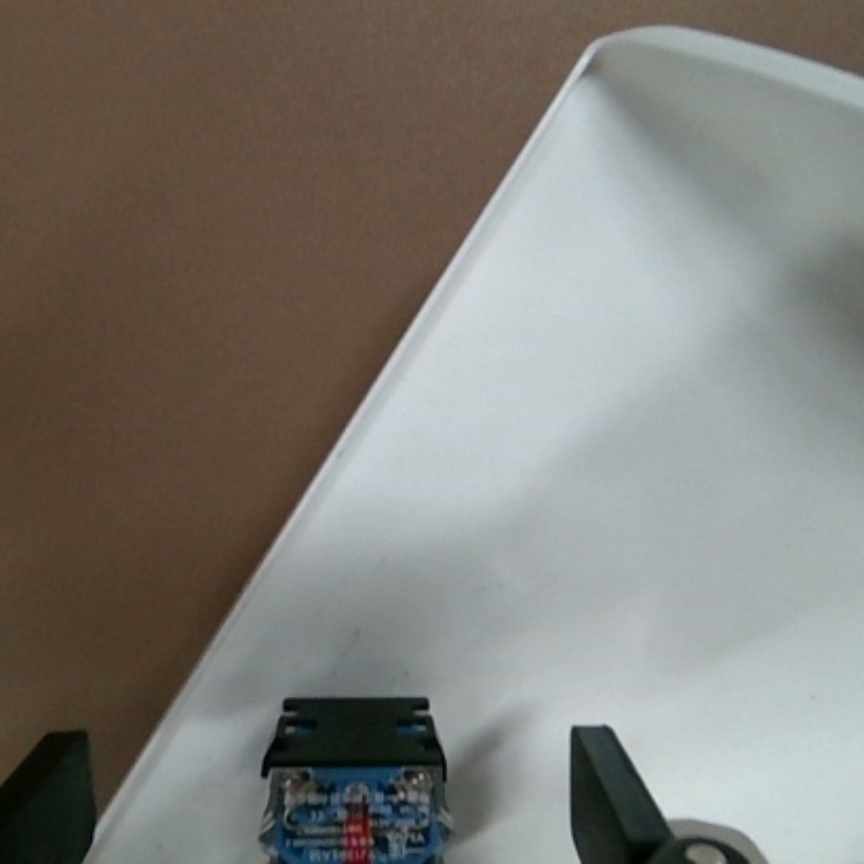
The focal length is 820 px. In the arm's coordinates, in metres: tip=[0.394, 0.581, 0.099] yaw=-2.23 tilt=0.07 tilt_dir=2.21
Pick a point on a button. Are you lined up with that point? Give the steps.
Button: at (352, 825)
Spot straight below the gripper: (330, 742)
Error right in the picture ≈ 0.004 m
Error up in the picture ≈ -0.013 m
Picture right, in the arm's axes = (cos(yaw), sin(yaw)) = (cos(-2.23), sin(-2.23)) = (-0.612, -0.790)
Picture up, in the arm's axes = (-sin(yaw), cos(yaw)) = (0.790, -0.612)
Move = error right × picture right + error up × picture up = 0.004 × (-0.612, -0.790) + (-0.013) × (0.790, -0.612) = (-0.013, 0.005) m
Target = tip + move = (0.394, 0.581) + (-0.013, 0.005) = (0.381, 0.586) m
Distance to move = √((-0.013)² + 0.005²) = 0.014 m
Lined up (within 0.02 m)? 0.014 < 0.02, so yes
